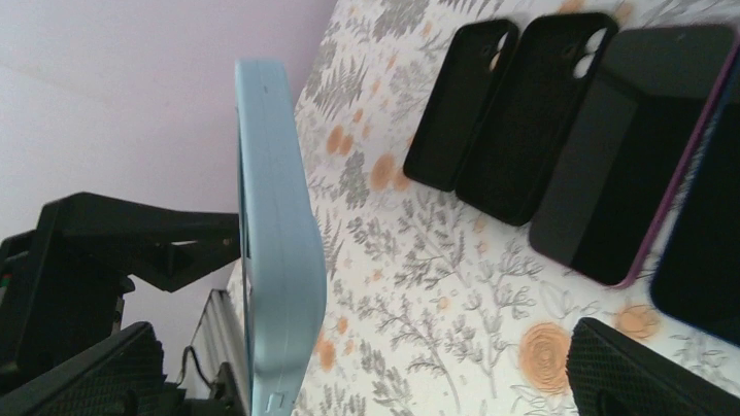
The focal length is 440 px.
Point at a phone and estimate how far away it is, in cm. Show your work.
Location: (651, 97)
Opposite edges: (577, 270), (681, 27)
Size in pixels = √((681 − 577)² + (270 − 27)²) = 264 px
Real size ≈ 14.5 cm
Distance from the camera = focal length × real size ÷ size in pixels = 440 × 14.5 ÷ 264 = 24.2 cm
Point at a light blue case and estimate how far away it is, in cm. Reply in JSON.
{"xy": [280, 251], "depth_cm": 8.2}
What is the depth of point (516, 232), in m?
0.305
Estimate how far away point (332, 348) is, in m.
0.454
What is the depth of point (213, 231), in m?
0.180
